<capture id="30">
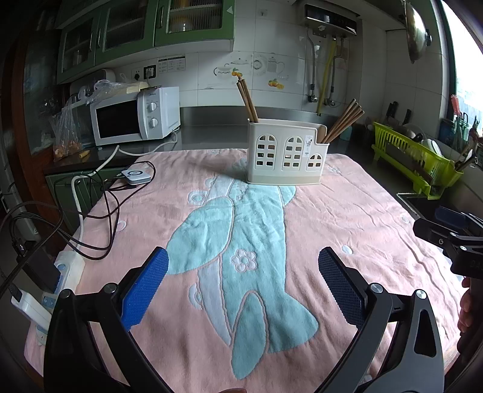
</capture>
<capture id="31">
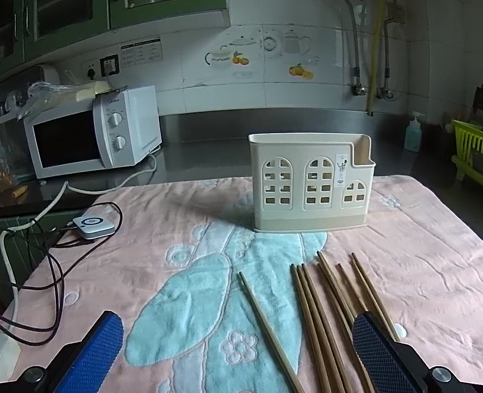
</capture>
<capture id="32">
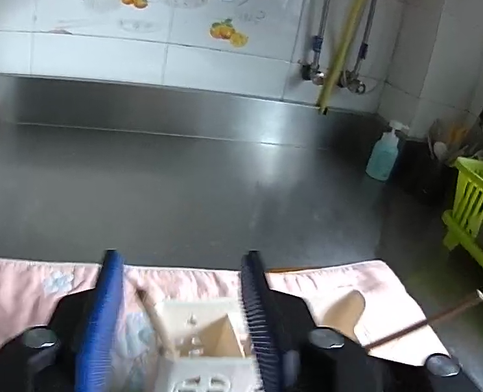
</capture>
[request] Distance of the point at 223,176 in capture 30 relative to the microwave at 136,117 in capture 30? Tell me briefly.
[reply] Around 0.594 meters.
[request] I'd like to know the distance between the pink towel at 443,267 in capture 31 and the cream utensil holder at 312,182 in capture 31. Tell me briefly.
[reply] Best guess: 0.238 meters.
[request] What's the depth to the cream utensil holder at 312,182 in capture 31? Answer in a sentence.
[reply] The depth is 0.409 meters.
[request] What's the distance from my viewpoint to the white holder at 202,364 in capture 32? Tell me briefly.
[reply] 0.267 meters, roughly.
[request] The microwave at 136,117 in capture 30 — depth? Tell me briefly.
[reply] Looks like 0.698 meters.
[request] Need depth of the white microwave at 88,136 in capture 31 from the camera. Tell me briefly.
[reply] 0.807 meters, roughly.
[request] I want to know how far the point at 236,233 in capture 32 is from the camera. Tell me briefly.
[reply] Estimated at 0.683 meters.
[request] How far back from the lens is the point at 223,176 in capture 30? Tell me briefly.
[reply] 0.462 meters from the camera.
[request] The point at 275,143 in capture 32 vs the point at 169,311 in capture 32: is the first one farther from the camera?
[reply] Yes
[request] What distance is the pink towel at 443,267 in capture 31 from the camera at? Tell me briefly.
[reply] Roughly 0.329 meters from the viewpoint.
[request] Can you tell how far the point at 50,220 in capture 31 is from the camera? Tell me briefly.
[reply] Maybe 0.720 meters.
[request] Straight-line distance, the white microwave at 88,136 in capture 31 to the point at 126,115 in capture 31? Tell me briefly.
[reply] Around 0.153 meters, point to point.
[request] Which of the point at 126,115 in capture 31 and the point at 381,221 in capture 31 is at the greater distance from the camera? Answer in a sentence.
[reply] That's the point at 126,115 in capture 31.
